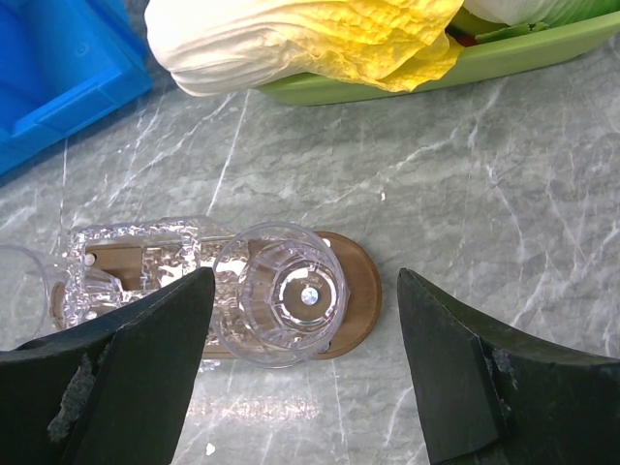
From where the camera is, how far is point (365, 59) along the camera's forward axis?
0.732ft

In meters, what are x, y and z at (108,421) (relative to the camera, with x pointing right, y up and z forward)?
(-0.042, -0.039, 0.076)

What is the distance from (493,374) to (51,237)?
45.6 centimetres

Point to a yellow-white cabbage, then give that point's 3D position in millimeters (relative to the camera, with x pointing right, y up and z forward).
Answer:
[310, 40], at (-4, 111, 222)

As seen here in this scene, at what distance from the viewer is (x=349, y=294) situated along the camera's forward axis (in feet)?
0.972

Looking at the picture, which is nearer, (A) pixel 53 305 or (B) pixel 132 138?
(A) pixel 53 305

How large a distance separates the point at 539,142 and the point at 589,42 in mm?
77

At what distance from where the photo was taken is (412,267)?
0.318 meters

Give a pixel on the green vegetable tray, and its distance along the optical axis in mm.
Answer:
(523, 49), 261 mm

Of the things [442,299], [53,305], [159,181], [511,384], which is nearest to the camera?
[511,384]

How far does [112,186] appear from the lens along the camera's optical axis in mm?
395

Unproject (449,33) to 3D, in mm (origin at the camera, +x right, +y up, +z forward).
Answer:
(92, 136, 260)

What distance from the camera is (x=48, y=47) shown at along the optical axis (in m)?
0.445

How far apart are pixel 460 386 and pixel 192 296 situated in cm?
8.4

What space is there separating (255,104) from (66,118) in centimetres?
18.5

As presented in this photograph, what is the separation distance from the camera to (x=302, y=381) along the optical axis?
0.319m

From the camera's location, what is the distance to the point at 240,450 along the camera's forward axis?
1.048ft

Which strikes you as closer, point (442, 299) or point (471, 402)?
point (471, 402)

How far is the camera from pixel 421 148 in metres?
0.335
